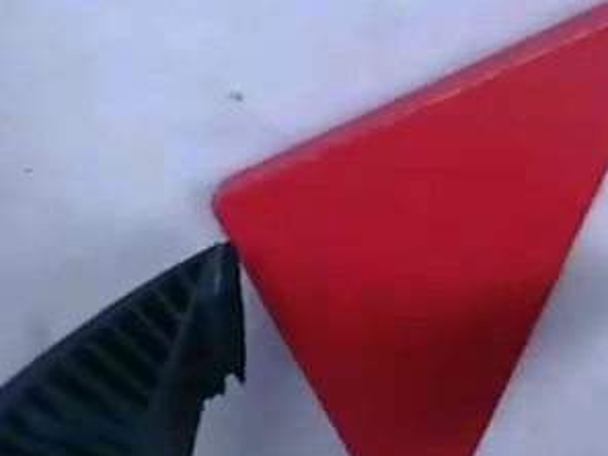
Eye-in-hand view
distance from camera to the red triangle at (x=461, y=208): 124 mm
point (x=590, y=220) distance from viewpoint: 133 mm
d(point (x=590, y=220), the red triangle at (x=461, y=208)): 22 mm
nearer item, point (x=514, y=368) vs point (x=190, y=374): Point (x=190, y=374)
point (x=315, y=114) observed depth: 130 mm
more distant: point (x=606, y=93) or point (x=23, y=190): Point (x=23, y=190)
